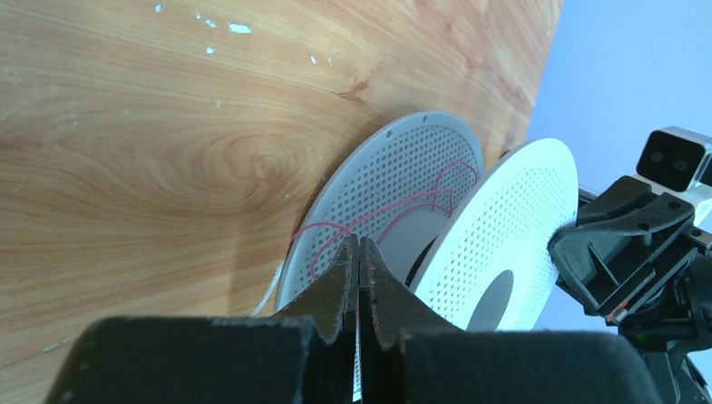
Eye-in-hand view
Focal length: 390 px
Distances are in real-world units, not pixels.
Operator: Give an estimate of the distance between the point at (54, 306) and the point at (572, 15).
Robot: 77.3 centimetres
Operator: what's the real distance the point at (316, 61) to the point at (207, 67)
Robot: About 5.2 centimetres.
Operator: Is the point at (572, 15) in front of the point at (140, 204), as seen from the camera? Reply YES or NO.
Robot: NO.
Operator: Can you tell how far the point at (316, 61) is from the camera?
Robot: Around 15.8 centimetres.
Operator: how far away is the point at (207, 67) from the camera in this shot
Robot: It's about 11.8 centimetres away.
